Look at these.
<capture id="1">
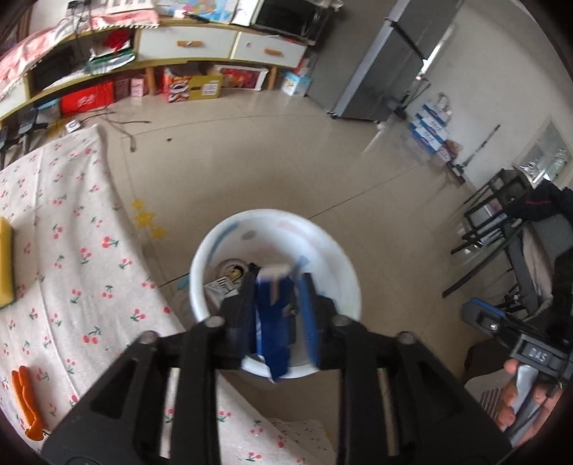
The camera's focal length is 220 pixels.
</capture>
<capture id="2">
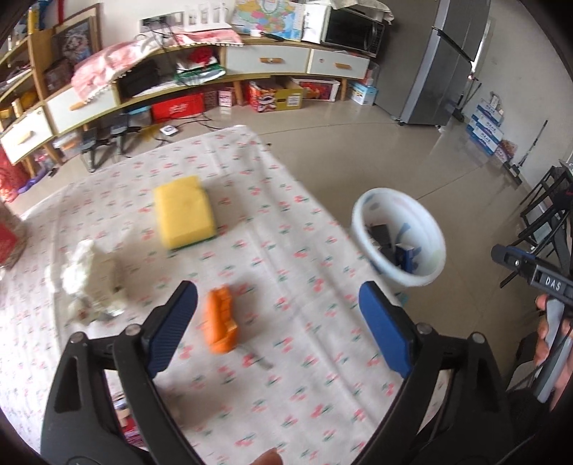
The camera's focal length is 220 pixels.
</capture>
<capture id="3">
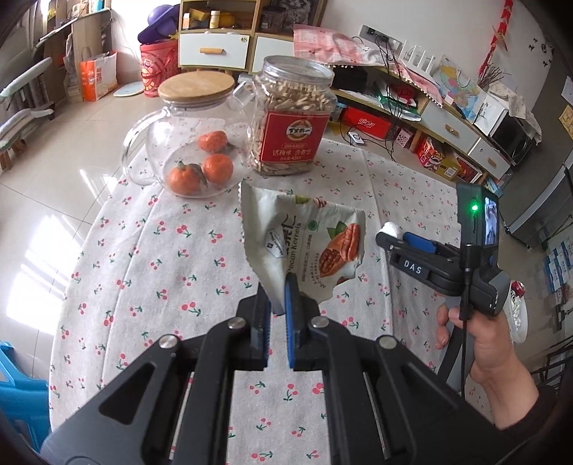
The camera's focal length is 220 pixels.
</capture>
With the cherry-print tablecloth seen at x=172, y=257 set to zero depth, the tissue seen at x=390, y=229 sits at 51 millimetres.
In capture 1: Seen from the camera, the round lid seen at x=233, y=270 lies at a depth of 279 millimetres.
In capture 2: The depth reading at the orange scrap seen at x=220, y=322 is 182 millimetres.
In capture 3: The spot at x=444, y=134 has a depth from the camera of 927 millimetres.
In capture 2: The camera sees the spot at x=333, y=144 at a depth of 967 millimetres.
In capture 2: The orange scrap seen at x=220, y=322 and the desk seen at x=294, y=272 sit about 96 millimetres from each other.
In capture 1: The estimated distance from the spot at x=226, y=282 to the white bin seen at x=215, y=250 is 40 millimetres.
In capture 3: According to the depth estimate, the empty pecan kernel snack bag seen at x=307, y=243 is 132 millimetres from the camera.
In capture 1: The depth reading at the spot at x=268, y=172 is 766 millimetres.
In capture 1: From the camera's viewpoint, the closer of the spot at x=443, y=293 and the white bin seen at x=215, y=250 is the white bin seen at x=215, y=250.
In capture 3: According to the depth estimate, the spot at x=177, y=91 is 169 millimetres from the camera.
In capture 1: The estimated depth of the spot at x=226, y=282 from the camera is 238 millimetres.
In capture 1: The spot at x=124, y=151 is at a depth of 592 millimetres.
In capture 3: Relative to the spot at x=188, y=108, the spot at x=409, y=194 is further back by 168 millimetres.
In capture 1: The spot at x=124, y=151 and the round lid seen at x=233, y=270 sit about 642 millimetres from each other.
